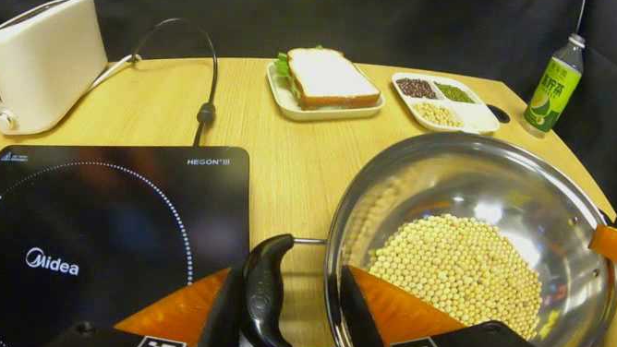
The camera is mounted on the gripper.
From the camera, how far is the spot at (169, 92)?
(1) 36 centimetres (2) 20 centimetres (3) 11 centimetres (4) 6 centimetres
1
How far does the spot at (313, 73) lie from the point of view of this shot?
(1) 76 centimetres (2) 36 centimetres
2
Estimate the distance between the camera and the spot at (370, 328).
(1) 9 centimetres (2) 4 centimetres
1
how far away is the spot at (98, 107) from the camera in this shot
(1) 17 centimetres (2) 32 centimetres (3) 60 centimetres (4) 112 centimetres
2
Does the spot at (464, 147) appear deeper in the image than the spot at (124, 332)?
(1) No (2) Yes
2
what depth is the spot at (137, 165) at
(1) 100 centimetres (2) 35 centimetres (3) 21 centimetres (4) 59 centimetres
3
